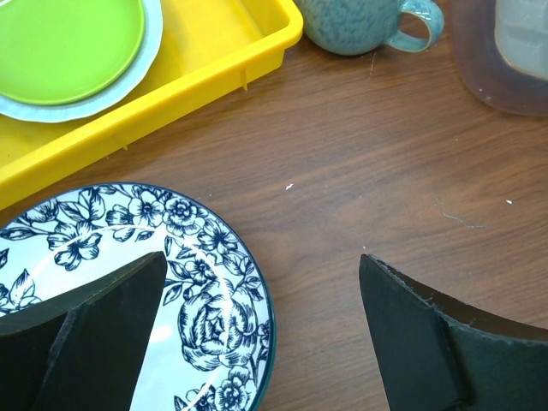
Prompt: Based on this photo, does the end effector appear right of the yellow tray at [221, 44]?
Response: Yep

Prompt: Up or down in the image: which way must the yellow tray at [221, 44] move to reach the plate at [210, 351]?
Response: Down

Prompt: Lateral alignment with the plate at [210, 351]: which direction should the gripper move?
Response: Left

